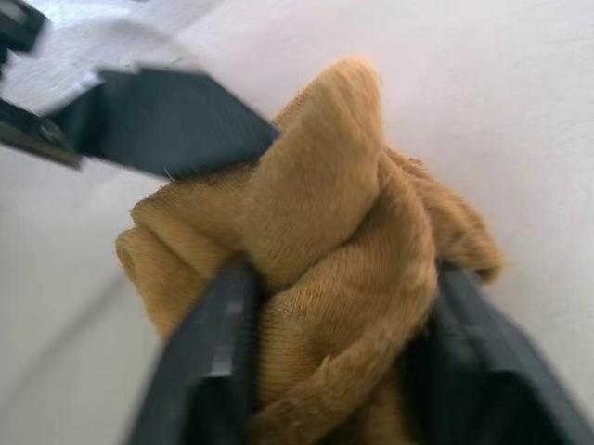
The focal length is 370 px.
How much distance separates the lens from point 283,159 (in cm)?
7.2

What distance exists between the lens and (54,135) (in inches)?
4.21

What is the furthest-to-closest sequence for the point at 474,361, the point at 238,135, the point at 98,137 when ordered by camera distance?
the point at 98,137 > the point at 238,135 > the point at 474,361

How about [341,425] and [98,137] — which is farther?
[98,137]

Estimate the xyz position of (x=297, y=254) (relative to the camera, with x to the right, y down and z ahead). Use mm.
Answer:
(1, 6, 73)

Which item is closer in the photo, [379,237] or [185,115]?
[379,237]

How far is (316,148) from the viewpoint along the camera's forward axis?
69mm

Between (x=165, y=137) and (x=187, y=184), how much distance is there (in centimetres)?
1.5

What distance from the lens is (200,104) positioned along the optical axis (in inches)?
3.57

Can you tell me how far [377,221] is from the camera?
7.3 centimetres

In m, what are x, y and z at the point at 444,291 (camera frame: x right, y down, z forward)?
(0.027, 0.012, 0.064)

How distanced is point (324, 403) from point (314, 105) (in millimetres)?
54

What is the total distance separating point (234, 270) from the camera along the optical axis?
0.077m

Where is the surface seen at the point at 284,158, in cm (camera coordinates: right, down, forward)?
(-0.2, -1.3, 7.2)

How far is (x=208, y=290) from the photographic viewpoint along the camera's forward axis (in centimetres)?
7.1

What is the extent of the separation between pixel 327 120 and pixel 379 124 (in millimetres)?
12

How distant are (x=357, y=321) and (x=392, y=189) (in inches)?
1.07

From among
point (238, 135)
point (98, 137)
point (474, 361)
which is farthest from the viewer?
point (98, 137)

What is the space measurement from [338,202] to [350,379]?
0.032 metres

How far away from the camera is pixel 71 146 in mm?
108

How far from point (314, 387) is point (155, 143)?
0.074m

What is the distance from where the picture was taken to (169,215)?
0.315ft
